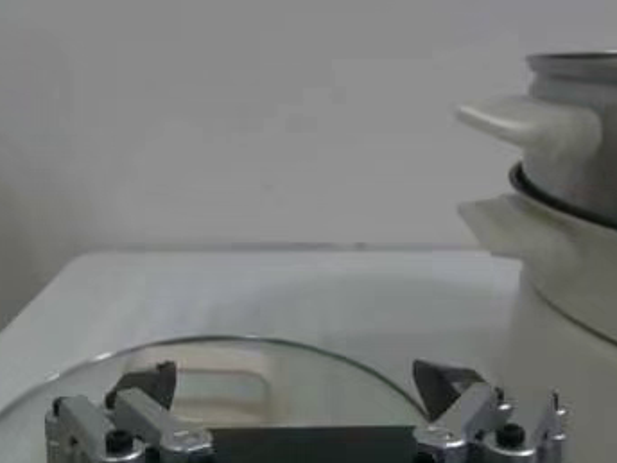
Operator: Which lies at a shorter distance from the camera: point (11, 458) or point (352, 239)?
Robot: point (11, 458)
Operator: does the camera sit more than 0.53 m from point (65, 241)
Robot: yes
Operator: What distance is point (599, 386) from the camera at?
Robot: ~0.297 m
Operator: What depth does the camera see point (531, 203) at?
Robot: ~0.327 m
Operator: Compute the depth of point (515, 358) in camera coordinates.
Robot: ~0.374 m
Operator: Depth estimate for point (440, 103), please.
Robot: ~0.640 m
